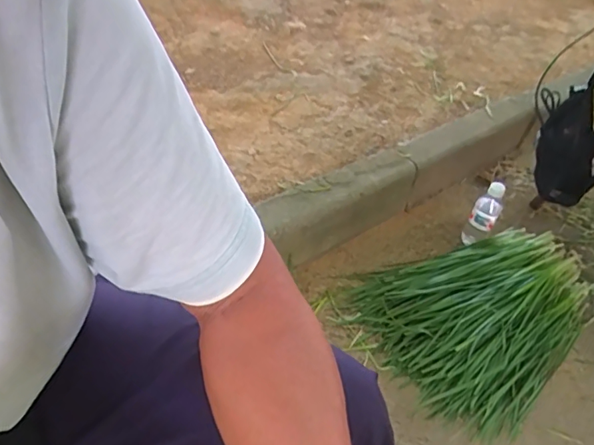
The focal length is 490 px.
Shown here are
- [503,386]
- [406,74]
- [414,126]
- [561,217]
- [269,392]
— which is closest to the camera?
[269,392]

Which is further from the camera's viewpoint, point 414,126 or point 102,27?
point 414,126

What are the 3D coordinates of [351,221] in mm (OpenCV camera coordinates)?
(118, -1, 1058)

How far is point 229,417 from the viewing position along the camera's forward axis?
302mm

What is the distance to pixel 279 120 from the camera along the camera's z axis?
1244 millimetres

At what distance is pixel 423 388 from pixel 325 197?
41.2cm

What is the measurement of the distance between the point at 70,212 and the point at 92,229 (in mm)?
14

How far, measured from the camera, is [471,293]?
95.8 centimetres

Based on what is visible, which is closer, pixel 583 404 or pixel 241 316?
pixel 241 316

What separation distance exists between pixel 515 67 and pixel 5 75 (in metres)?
1.67

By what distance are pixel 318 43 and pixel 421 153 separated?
0.61 metres

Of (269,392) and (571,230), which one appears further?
(571,230)

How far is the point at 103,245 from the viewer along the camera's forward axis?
274mm

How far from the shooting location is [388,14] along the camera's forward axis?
6.024 ft

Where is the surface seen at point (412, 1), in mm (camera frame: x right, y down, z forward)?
(486, -927, 2048)

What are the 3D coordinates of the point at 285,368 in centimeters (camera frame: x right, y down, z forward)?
(-0.7, 8.9, 29.6)

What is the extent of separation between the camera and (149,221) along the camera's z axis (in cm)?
26.7

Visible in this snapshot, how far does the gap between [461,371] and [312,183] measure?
46.8cm

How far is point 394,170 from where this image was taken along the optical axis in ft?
3.66

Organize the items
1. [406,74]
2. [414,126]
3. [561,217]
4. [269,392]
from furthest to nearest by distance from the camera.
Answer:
[406,74] → [414,126] → [561,217] → [269,392]

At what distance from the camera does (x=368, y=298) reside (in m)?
1.00

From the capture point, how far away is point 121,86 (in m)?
0.23

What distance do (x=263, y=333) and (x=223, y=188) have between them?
95mm
